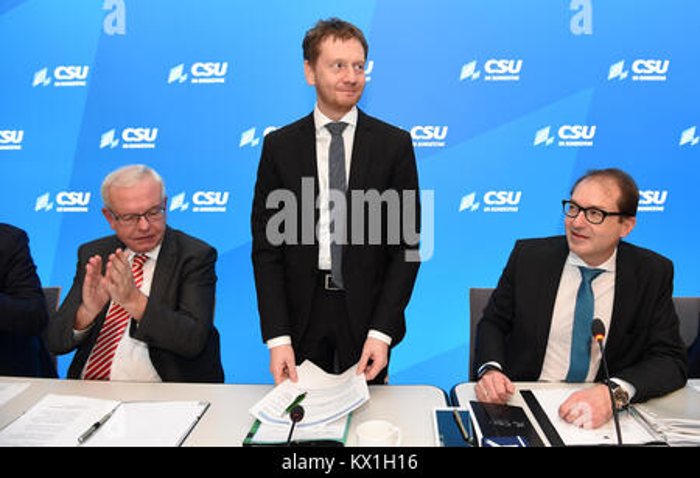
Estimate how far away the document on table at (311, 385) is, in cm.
161.6
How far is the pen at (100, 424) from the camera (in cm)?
152.3
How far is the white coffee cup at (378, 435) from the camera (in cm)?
143.3
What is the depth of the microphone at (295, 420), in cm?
141.3
